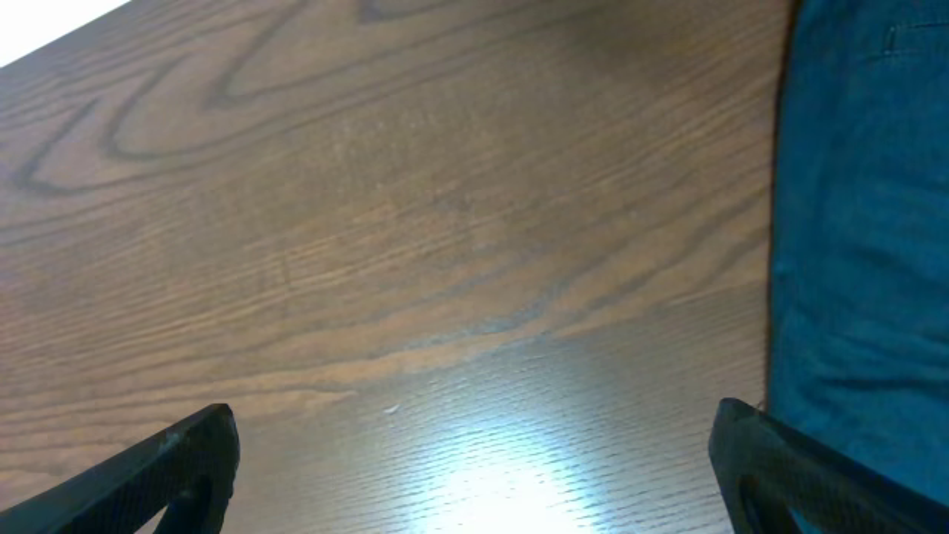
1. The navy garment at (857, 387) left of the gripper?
No.
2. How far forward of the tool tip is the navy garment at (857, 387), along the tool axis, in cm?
14 centimeters.
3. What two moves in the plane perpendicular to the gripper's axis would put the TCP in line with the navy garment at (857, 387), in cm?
21 centimeters to the right and 10 centimeters down.
